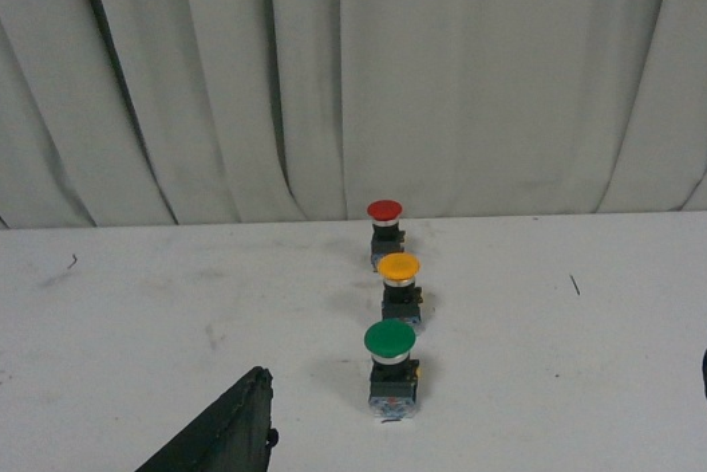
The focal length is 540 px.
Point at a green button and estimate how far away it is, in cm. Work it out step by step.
Location: (390, 337)
Opposite edges: (364, 339), (414, 339)
Apparent size = 414 - 364 = 50 px
Actual size ~ 3.7 cm
Depth = focal length * actual size / apparent size = 540 * 3.7 / 50 = 40.0 cm
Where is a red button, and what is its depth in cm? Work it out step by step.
Location: (384, 209)
Opposite edges: (367, 210), (401, 210)
Apparent size = 401 - 367 = 34 px
Actual size ~ 3.6 cm
Depth = focal length * actual size / apparent size = 540 * 3.6 / 34 = 57.2 cm
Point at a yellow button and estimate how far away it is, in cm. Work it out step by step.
Location: (399, 266)
Opposite edges: (378, 266), (419, 266)
Apparent size = 419 - 378 = 41 px
Actual size ~ 3.8 cm
Depth = focal length * actual size / apparent size = 540 * 3.8 / 41 = 50.0 cm
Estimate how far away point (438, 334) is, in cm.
51.7
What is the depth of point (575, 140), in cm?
64.7
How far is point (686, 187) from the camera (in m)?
0.696
